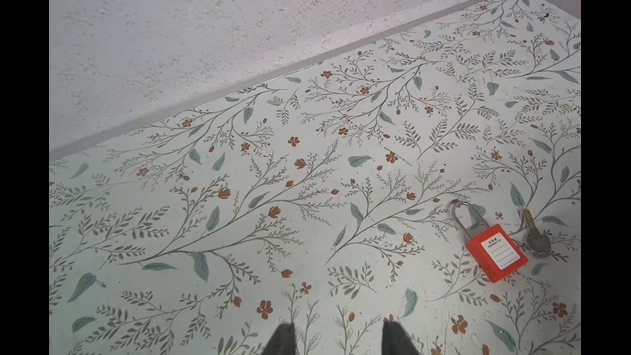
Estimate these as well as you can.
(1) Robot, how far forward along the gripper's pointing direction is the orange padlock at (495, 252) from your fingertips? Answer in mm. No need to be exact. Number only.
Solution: 161
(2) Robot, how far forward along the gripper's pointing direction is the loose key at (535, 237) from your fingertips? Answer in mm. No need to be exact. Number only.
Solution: 186
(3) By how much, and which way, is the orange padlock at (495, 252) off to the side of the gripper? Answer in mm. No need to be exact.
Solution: 169 right
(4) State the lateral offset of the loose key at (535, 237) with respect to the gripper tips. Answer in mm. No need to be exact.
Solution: 231 right
